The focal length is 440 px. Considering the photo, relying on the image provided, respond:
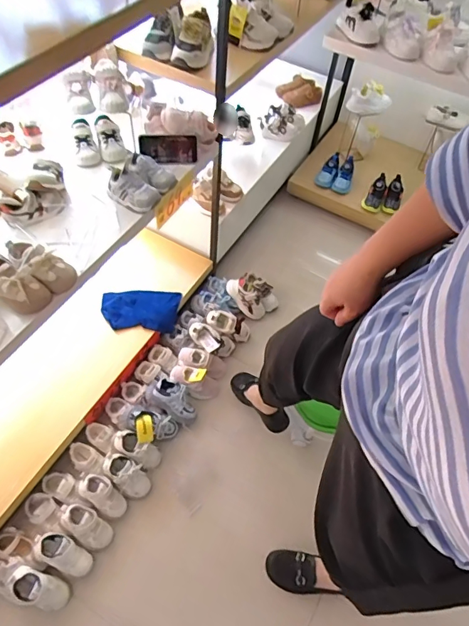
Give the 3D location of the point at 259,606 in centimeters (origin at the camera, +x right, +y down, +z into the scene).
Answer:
(6.3, 74.6, 112.7)

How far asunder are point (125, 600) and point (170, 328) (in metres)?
0.748

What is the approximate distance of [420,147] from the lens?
2.003 metres

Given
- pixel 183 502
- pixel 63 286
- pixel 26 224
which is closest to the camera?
pixel 63 286

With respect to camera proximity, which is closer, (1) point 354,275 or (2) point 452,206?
(2) point 452,206

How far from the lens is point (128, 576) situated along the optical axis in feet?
3.700

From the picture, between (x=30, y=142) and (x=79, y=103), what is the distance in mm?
191

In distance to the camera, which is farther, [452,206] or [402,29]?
[402,29]

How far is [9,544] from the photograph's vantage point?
1102 mm

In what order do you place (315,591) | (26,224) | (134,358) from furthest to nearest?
(134,358)
(315,591)
(26,224)

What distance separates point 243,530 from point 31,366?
83.5 cm

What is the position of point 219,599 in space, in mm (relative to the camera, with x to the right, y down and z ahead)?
(-39, 732, 1129)

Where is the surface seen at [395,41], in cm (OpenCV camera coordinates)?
(51.8, -87.0, 142.0)

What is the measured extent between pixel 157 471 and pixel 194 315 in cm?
51.3

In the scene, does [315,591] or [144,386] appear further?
[144,386]

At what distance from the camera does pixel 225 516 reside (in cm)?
123.4

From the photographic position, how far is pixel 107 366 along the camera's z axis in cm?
137.4

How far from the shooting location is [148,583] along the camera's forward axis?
3.699 feet

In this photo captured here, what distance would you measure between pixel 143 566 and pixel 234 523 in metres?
0.260

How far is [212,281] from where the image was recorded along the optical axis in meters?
1.602

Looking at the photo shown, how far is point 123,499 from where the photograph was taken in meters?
1.195

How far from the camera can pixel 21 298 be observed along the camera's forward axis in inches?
32.58

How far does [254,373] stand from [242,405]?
0.476 ft
